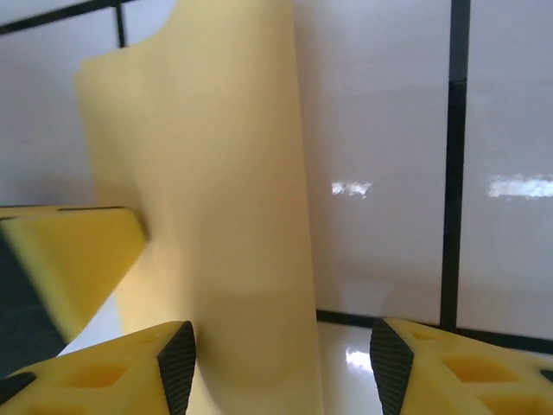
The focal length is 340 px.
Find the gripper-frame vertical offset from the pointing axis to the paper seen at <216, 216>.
up by 0.025 m
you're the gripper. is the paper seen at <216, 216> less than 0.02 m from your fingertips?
no
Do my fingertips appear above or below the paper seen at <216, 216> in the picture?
below
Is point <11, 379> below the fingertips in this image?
yes
